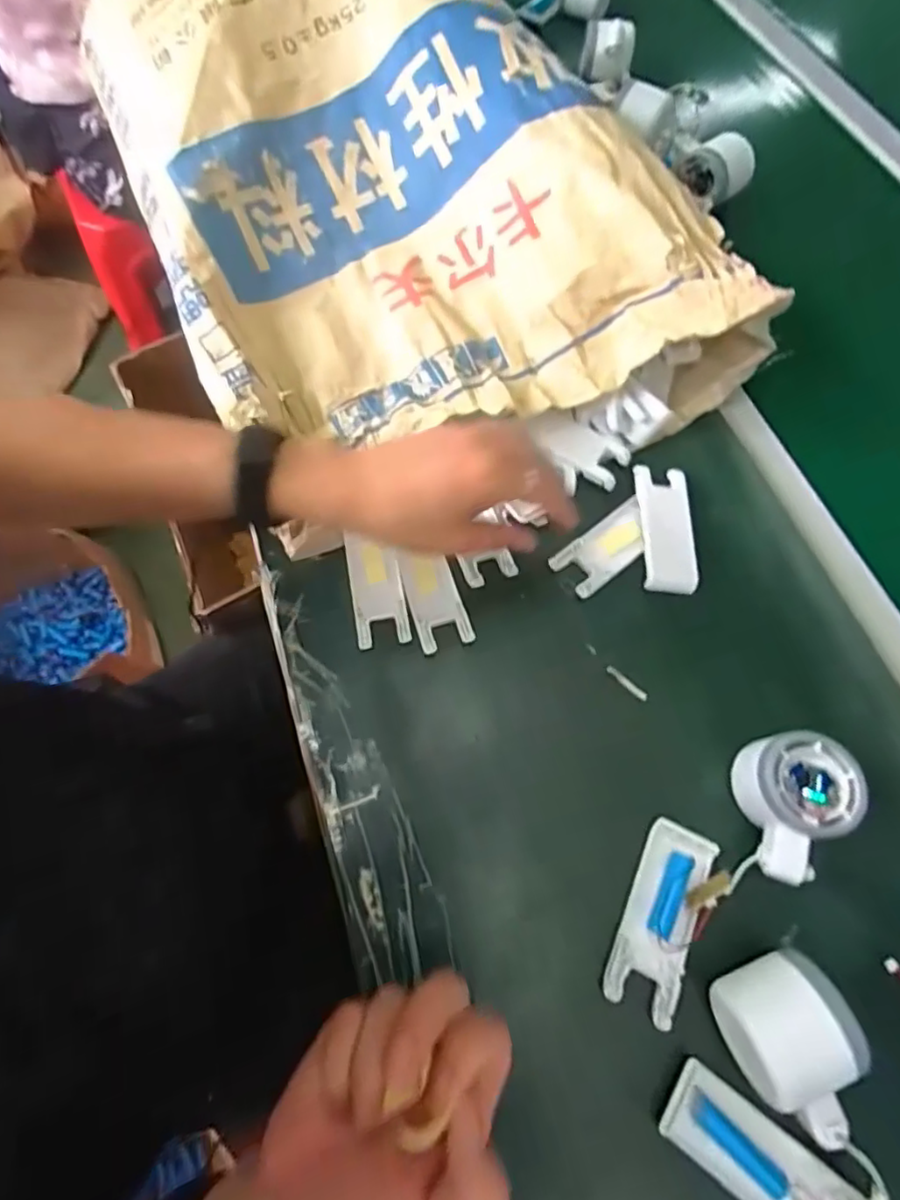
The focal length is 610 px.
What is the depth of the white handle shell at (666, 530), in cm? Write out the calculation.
Edges: (670, 469), (683, 595)
Real size ~ 9.7 cm
Size in pixels = sqrt((683 - 670)**2 + (595 - 469)**2) = 127 px
Distance from the camera = focal length * real size / size in pixels = 610 * 9.7 / 127 = 46.6 cm
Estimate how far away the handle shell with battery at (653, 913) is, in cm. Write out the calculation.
Edges: (708, 839), (656, 1028)
Real size ~ 11.7 cm
Size in pixels = sqrt((708 - 656)**2 + (1028 - 839)**2) = 196 px
Distance from the camera = focal length * real size / size in pixels = 610 * 11.7 / 196 = 36.4 cm
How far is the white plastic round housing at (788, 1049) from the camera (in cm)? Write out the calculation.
Edges: (736, 968), (848, 1147)
Real size ~ 11.2 cm
Size in pixels = sqrt((848 - 736)**2 + (1147 - 968)**2) = 211 px
Distance from the camera = focal length * real size / size in pixels = 610 * 11.2 / 211 = 32.4 cm
